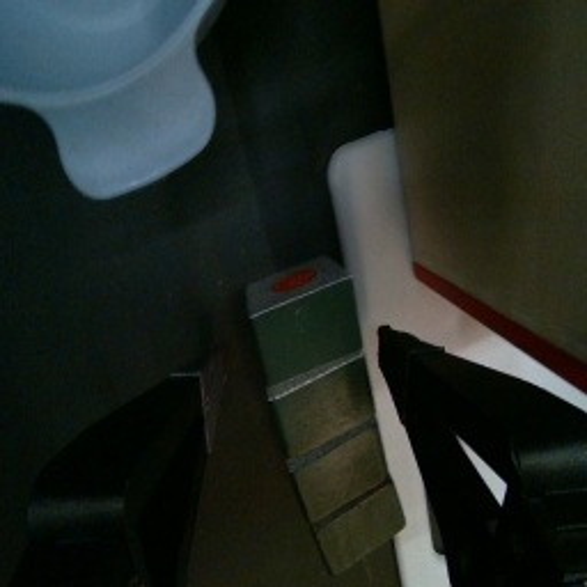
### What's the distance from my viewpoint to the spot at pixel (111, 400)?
Somewhere near 16.2 cm.

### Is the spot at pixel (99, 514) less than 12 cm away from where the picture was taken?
Yes

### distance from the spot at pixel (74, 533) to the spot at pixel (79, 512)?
Just about 0.3 cm.

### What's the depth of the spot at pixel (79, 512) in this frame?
About 6.8 cm.

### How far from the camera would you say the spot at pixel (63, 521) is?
6.8 cm or so.

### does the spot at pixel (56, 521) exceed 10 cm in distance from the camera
No

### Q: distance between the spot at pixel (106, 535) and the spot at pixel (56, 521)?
Roughly 1.0 cm in a straight line.

